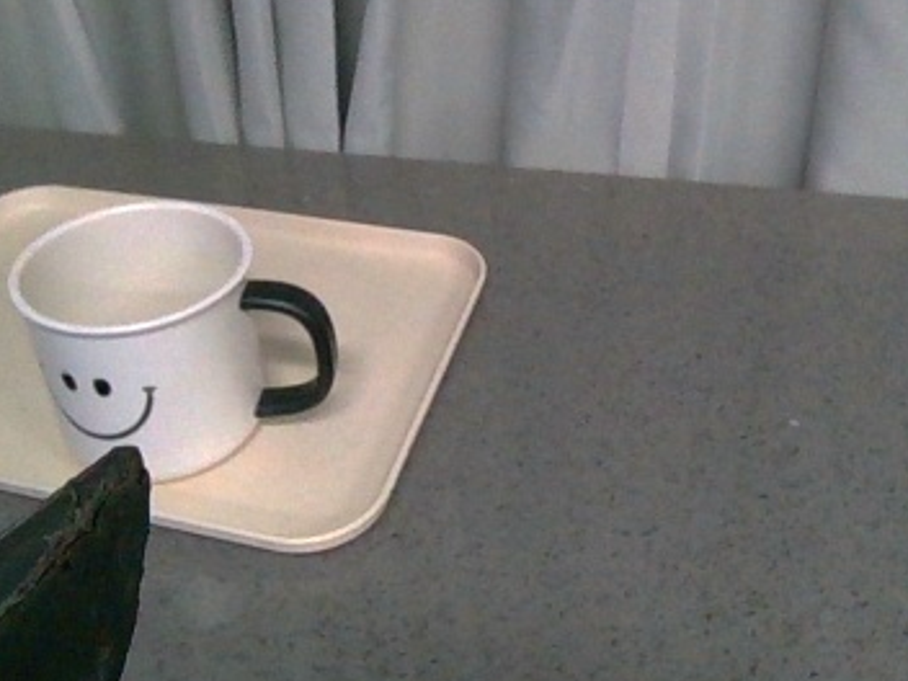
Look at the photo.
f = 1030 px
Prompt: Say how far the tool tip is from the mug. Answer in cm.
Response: 40.9cm

